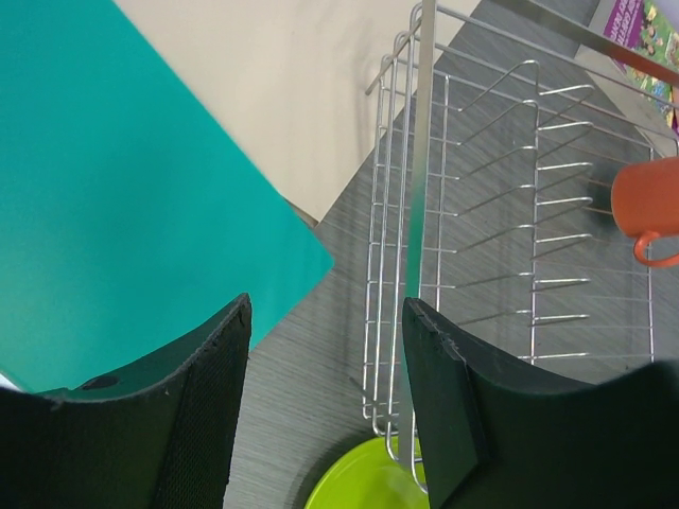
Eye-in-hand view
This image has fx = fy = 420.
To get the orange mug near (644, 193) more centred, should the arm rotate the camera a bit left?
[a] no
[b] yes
[a] no
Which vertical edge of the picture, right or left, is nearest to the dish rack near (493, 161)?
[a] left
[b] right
[b] right
